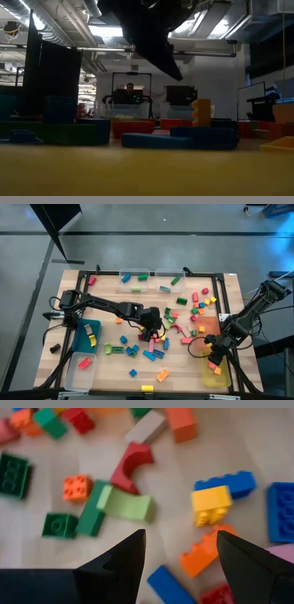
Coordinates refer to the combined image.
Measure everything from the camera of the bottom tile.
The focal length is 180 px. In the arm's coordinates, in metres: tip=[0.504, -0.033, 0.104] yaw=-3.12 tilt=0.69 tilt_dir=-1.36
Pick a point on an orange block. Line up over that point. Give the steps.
Orange block: at (201, 556)
Where the gripper would land: (184, 552)
Error right in the image ≈ 0.018 m
Error up in the image ≈ -0.006 m
Image right, in the arm's axes = (cos(yaw), sin(yaw)) = (cos(-3.12), sin(-3.12)) = (-1.000, -0.022)
Image up, in the arm's axes = (-sin(yaw), cos(yaw)) = (0.022, -1.000)
Move = error right · image right + error up · image up = 0.018 · (-1.000, -0.022) + (-0.006) · (0.022, -1.000) = (-0.018, 0.006) m
New position = tip + move = (0.504, -0.033) + (-0.018, 0.006) = (0.486, -0.027) m
Distance to move = √((-0.018)² + 0.006²) = 0.019 m
Lined up before the move (within 0.02 m)? 0.019 < 0.02, so yes
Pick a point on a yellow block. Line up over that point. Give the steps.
Yellow block: at (211, 505)
Where the gripper would land: (184, 552)
Error right in the image ≈ 0.028 m
Error up in the image ≈ 0.034 m
Image right, in the arm's axes = (cos(yaw), sin(yaw)) = (cos(-3.12), sin(-3.12)) = (-1.000, -0.022)
Image up, in the arm's axes = (-sin(yaw), cos(yaw)) = (0.022, -1.000)
Move = error right · image right + error up · image up = 0.028 · (-1.000, -0.022) + 0.034 · (0.022, -1.000) = (-0.027, -0.035) m
New position = tip + move = (0.504, -0.033) + (-0.027, -0.035) = (0.477, -0.068) m
Distance to move = √((-0.027)² + (-0.035)²) = 0.044 m
Lined up before the move (within 0.02 m)? 0.044 ≥ 0.02, so no
